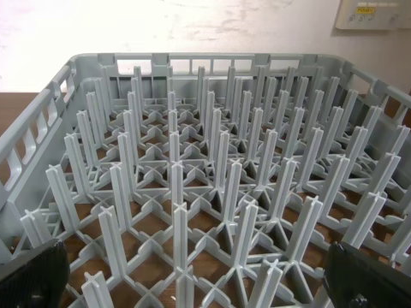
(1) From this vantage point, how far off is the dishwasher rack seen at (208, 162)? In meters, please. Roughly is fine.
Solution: 0.38 m
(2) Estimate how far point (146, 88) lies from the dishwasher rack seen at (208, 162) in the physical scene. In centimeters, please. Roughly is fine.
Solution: 23 cm
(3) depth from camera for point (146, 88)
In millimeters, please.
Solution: 521 mm
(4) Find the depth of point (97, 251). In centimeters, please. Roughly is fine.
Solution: 27 cm
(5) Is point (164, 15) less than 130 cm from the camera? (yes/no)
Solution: yes
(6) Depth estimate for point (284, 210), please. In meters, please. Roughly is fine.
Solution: 0.33 m
